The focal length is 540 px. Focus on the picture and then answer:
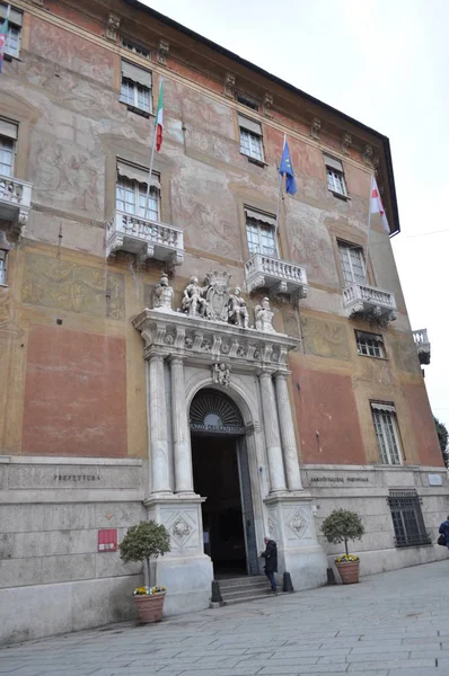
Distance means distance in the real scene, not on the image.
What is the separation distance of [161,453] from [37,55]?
12.1 meters

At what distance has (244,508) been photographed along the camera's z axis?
1538cm

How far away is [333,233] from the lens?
70.8 ft

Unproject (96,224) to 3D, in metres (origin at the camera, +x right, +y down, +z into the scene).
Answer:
(-3.52, -3.12, 14.93)

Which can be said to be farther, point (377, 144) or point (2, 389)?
point (377, 144)

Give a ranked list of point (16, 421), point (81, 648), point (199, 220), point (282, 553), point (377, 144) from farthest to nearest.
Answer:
point (377, 144) > point (199, 220) > point (282, 553) > point (16, 421) > point (81, 648)

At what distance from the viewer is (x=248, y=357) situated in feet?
52.7

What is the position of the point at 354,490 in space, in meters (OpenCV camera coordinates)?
(4.07, 4.78, 16.97)

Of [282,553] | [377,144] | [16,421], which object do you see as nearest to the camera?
[16,421]

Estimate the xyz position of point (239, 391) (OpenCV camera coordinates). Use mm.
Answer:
(444, 1561, 15820)

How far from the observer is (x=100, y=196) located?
607 inches

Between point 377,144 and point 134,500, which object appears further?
point 377,144

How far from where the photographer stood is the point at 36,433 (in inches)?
467

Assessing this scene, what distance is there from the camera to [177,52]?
19.7m

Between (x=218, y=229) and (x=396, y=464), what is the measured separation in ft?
33.1

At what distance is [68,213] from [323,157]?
12888mm

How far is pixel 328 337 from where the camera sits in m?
19.0

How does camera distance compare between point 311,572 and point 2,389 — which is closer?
point 2,389

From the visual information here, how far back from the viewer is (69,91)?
1614 centimetres

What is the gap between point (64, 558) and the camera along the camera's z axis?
11273 millimetres

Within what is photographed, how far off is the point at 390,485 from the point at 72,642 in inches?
468

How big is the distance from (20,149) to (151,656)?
12.5m

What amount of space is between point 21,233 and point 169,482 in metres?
7.06
